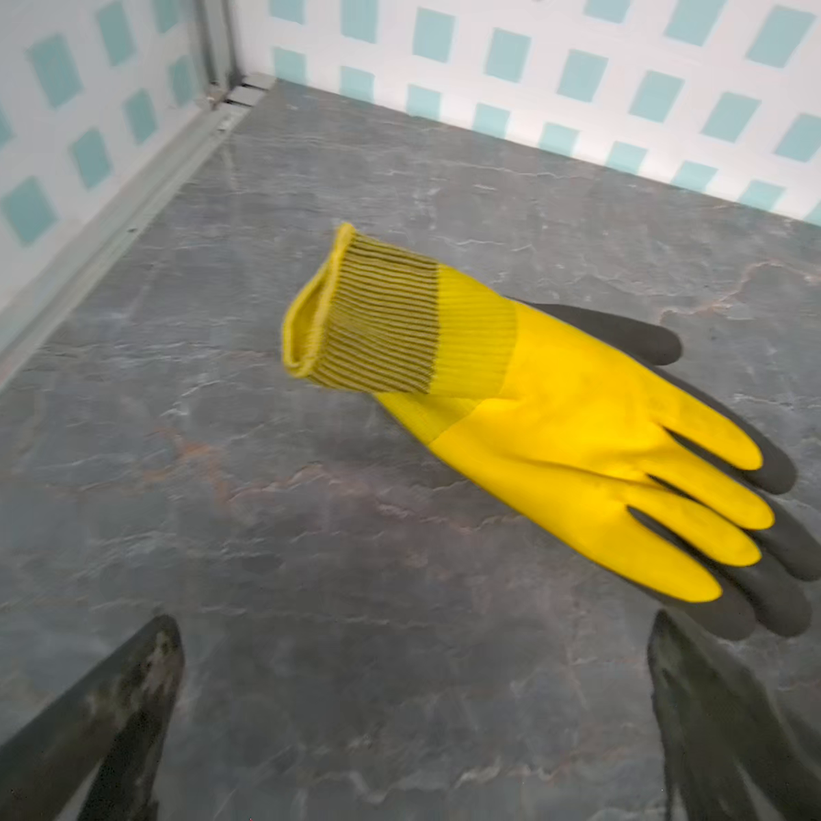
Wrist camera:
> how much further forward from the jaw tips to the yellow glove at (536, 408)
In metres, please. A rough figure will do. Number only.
0.11
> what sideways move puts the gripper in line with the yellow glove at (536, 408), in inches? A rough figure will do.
2 right
